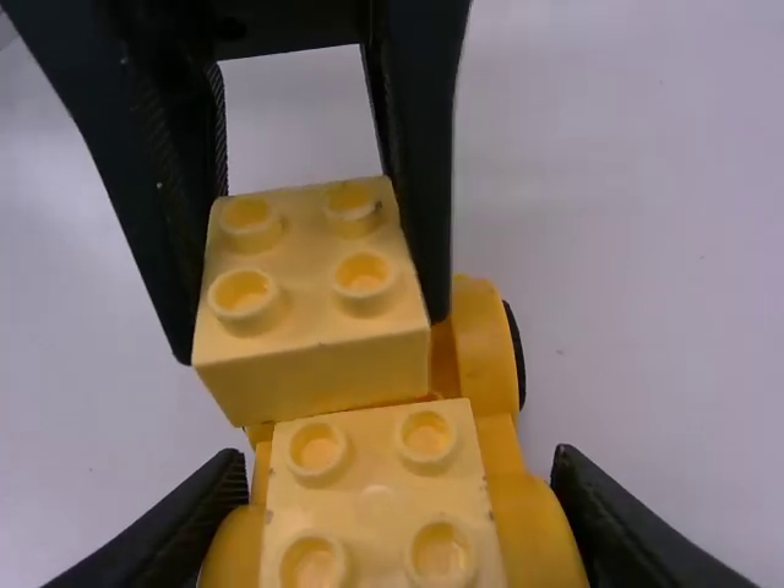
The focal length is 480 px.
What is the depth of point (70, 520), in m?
0.11
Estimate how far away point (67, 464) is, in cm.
12.1
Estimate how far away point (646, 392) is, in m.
0.12
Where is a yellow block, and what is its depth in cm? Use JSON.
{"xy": [311, 319], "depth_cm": 6.9}
